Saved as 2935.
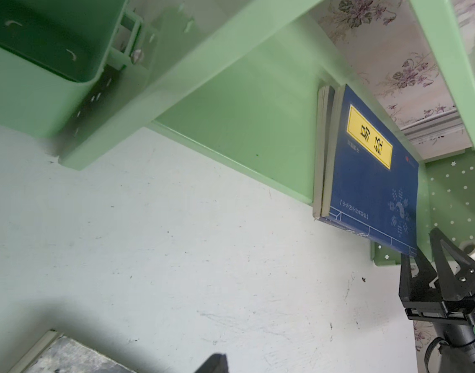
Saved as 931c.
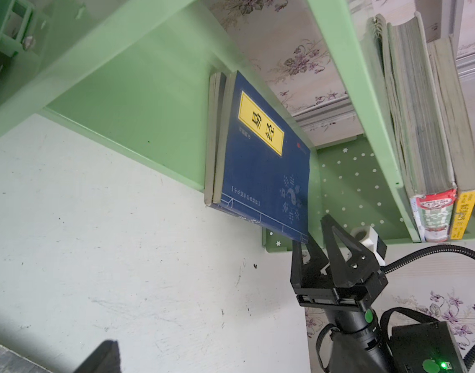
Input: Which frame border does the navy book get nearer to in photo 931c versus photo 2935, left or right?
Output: left
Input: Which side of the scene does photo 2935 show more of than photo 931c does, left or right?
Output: left
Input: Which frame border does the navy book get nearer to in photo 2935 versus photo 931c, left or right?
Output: right
